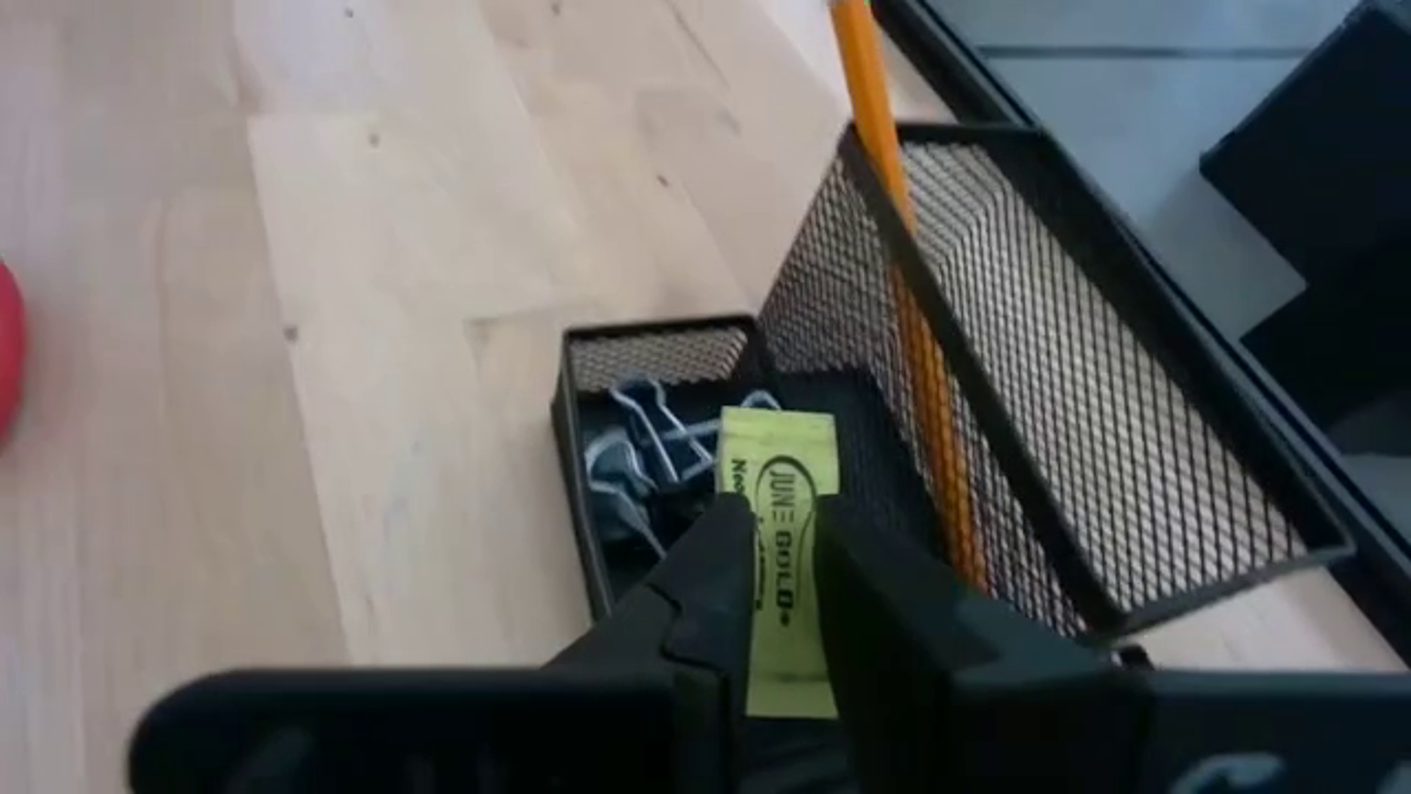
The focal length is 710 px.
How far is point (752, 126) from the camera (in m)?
0.300
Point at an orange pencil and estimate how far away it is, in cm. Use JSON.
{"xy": [874, 122], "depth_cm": 13.9}
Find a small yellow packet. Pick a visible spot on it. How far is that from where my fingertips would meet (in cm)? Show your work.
Where the fingertips would meet: at (777, 522), depth ≈ 10.9 cm
Small yellow packet: at (785, 550), depth ≈ 10.4 cm
Ahead = object depth - fingertip depth = 10.4 - 10.9 = -0.5 cm
Right of the fingertips ≈ 0.1 cm
Down from the fingertips ≈ 0.3 cm
Distance = sqrt(ahead^2 + right^2 + down^2) = sqrt((-0.5)^2 + 0.1^2 + 0.3^2) = 0.6 cm
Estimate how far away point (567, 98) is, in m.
0.279
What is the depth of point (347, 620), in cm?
16.1
